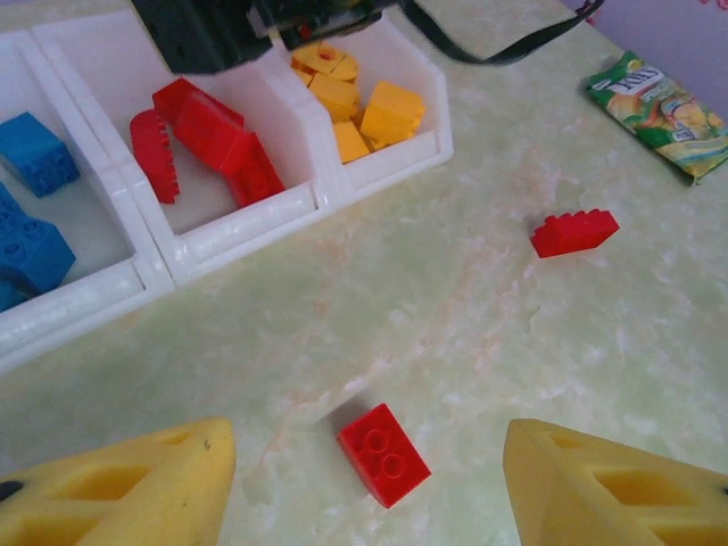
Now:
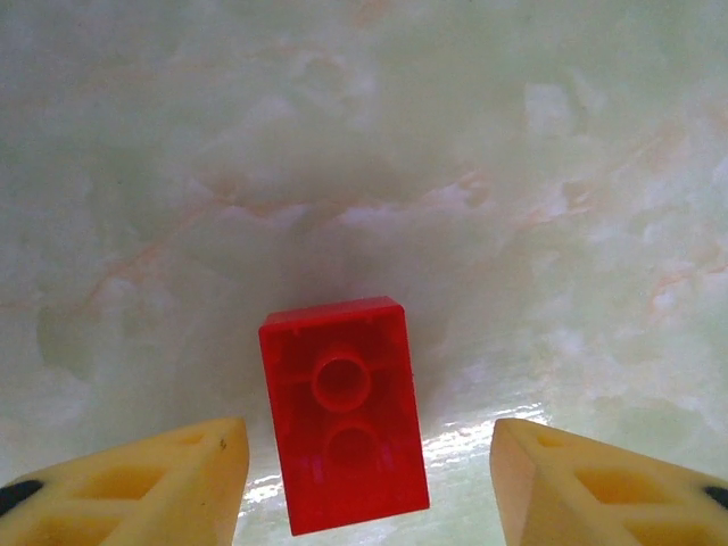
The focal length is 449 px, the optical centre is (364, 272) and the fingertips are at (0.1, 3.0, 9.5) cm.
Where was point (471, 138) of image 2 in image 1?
[377, 339]
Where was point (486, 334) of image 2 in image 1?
[421, 409]
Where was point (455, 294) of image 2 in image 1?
[401, 398]
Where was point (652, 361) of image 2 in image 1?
[489, 390]
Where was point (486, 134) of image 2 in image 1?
[381, 336]
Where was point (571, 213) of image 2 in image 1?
[426, 349]
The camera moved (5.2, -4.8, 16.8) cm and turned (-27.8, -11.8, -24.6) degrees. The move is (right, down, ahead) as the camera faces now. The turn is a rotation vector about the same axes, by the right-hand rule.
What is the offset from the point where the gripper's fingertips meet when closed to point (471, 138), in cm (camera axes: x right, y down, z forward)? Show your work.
In image 1: (377, 339)
Lens distortion: small, but the parallax is too slight for a reliable depth
Depth by eye ≈ 12.2 cm
Right of the camera = (x - centre x) × depth / focal length = (471 - 364) × 12.2 / 449 = 2.9 cm
Down from the camera = (y - centre y) × depth / focal length = (138 - 272) × 12.2 / 449 = -3.6 cm
Offset = (right, down, depth) - fingertips = (2.9, -3.6, 12.2) - (0.1, 3.0, 9.5) = (2.8, -6.6, 2.7) cm
Between the fingers? no
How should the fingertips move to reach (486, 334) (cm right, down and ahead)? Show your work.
In image 1: (421, 409)
Lens distortion: small
Corrected for the turn = (421, 409) rotated by (27.8, 11.8, 24.6) degrees = (497, 225)
Parallax in y = 225 - 334 = -109 px
Pixels from centre = 225 - 272 = -47 px
Depth = (focal length × move down - pixels from centre × move ahead) / parallax = (449 × (-4.8) - (-47) × 16.8) / (-109) = (-2155.2 - (-789.6)) / (-109) = -1365.6 / (-109) = 12.5 cm
Right of the camera = (x - centre x) × depth / focal length = (486 - 364) × 12.5 / 449 = 3.4 cm
Down from the camera = (y - centre y) × depth / focal length = (334 - 272) × 12.5 / 449 = 1.7 cm
Offset = (right, down, depth) - fingertips = (3.4, 1.7, 12.5) - (0.1, 3.0, 9.5) = (3.3, -1.3, 3.0) cm
Between the fingers? no
